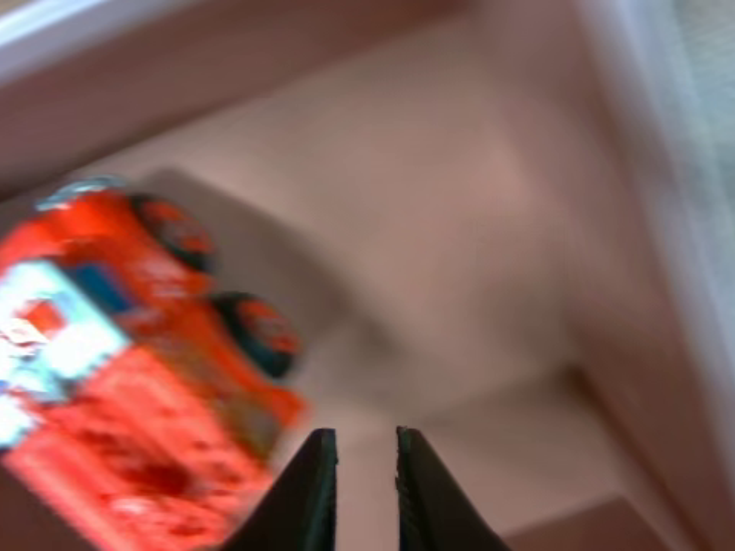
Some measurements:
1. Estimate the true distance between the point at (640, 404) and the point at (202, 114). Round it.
19 cm
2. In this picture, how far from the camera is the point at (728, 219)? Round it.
17 cm
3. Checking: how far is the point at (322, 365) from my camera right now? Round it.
18 cm
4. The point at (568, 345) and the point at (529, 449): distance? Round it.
4 cm
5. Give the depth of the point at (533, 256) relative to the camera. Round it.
18 cm
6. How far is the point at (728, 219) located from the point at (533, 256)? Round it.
7 cm
